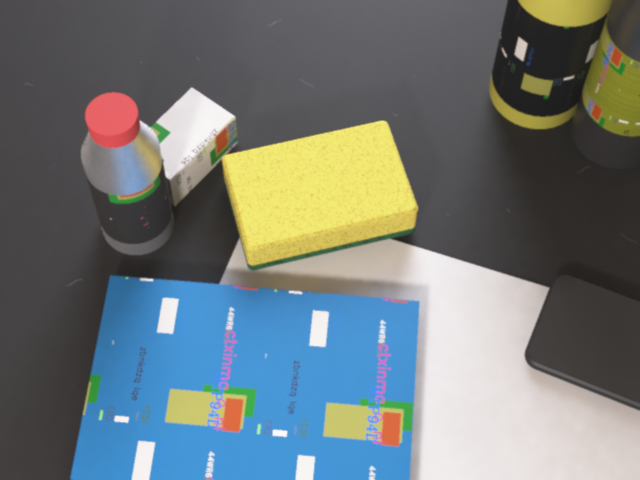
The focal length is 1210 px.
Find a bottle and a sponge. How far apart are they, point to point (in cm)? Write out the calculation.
Bottle: at (126, 176), depth ≈ 71.7 cm
Sponge: at (319, 195), depth ≈ 78.3 cm
Offset in the image plane ≈ 11.4 cm
Depth offset = 78.3 - 71.7 = 6.6 cm
Distance = √(offset in the image plane² + depth offset²) = √(11.4² + 6.6²) = 13.2 cm
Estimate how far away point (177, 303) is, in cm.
76.4
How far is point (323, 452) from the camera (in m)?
0.717
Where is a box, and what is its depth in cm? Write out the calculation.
Location: (193, 141)
Edges: (161, 118), (211, 168)
Size in the image = √((211 - 161)² + (168 - 118)²) = 71 px
Real size ≈ 4.8 cm
Depth = focal length × real size / size in the image = 1210 × 4.8 / 71 = 81.8 cm
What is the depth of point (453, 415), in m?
0.742
